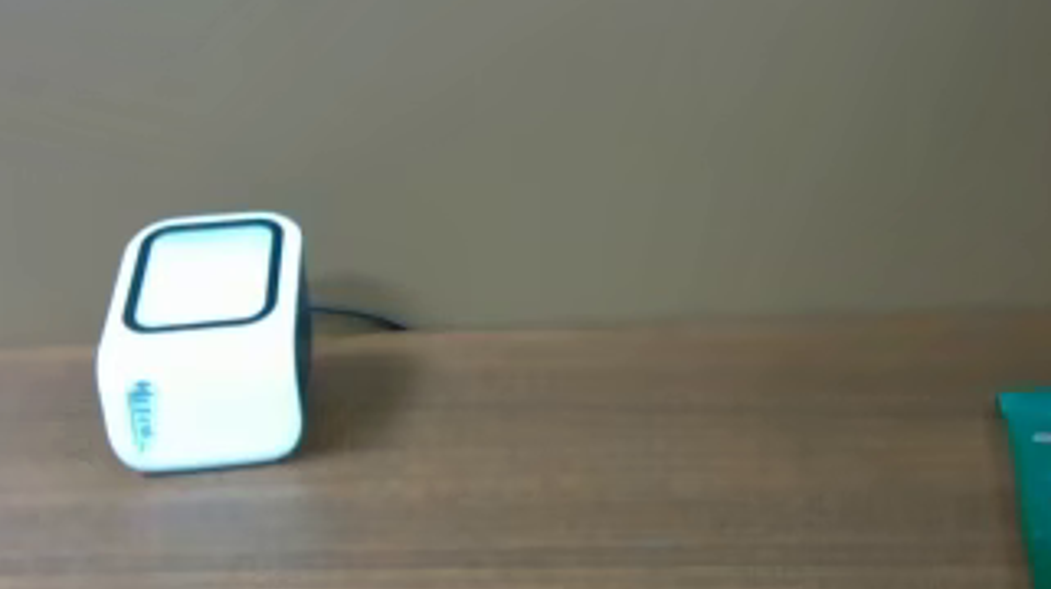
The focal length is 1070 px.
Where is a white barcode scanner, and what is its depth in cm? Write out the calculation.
Position in the image: (204, 341)
Opposite edges: (101, 350), (310, 333)
Size in pixels = √((310 − 101)² + (350 − 333)²) = 210 px
Actual size ≈ 9.4 cm
Distance from the camera = focal length × actual size ÷ size in pixels = 1070 × 9.4 ÷ 210 = 47.9 cm
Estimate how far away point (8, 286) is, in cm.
62.6
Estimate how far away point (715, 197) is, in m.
0.615
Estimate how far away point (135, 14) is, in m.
0.562
